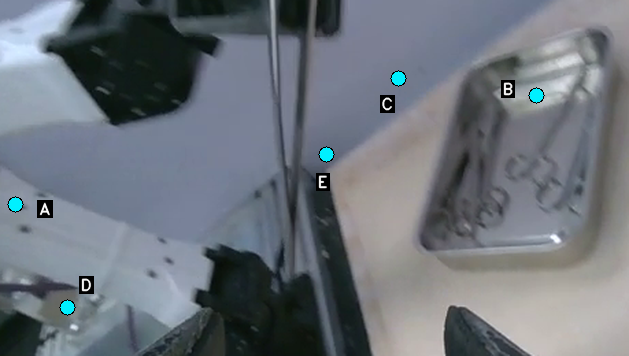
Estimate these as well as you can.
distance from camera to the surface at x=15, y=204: 18in.
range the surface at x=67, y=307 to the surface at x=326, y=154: 20in.
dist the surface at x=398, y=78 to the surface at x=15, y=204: 19in.
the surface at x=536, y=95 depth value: 24in.
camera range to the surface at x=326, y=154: 33in.
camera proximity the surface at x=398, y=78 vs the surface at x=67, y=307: The surface at x=398, y=78.
